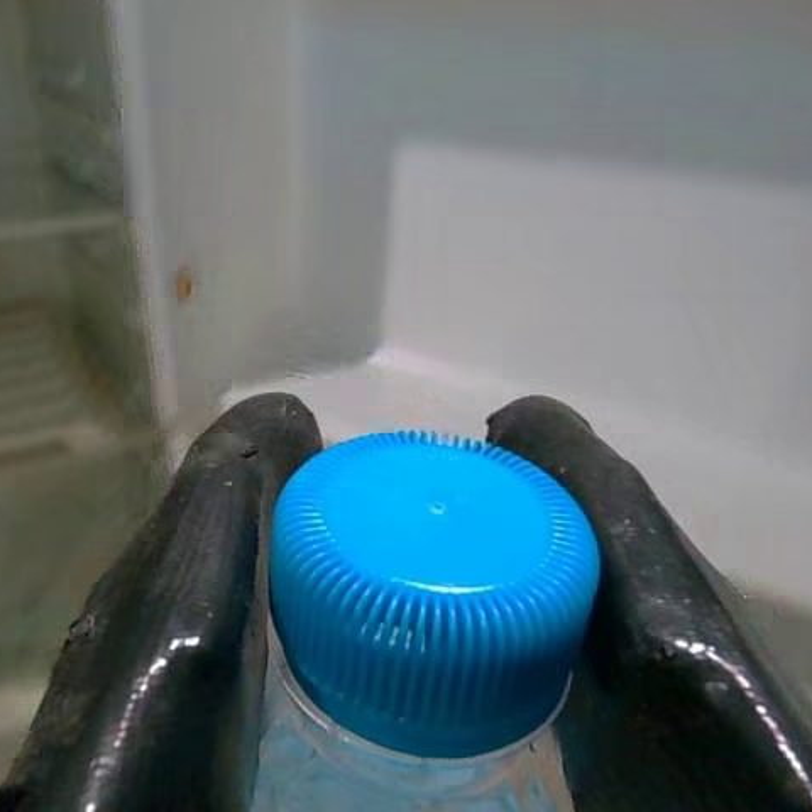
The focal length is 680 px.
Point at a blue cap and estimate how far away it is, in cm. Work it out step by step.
Position in the image: (435, 562)
Opposite edges: (271, 563), (585, 625)
Apparent span = √((585 - 271)² + (625 - 563)²) = 320 px
Actual span ≈ 3.0 cm
Depth = focal length × actual span / apparent span = 680 × 3.0 / 320 = 6.4 cm
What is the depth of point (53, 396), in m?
0.561
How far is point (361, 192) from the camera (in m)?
0.300
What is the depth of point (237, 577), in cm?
6.2
